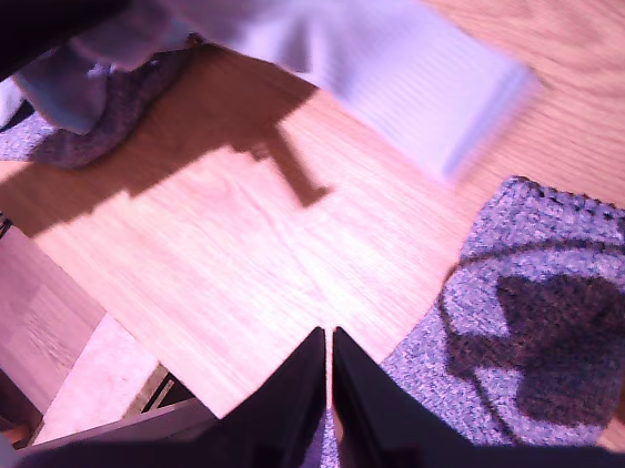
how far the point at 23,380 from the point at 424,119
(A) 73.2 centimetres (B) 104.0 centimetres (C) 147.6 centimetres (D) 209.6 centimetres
(C) 147.6 centimetres
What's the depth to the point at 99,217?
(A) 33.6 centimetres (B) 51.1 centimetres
(A) 33.6 centimetres
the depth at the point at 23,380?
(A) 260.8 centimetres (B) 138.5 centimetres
(B) 138.5 centimetres
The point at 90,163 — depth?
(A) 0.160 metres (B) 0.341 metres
(B) 0.341 metres
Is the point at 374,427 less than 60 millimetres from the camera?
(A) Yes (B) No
(B) No
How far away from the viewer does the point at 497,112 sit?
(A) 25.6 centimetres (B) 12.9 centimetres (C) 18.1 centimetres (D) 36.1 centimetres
(A) 25.6 centimetres
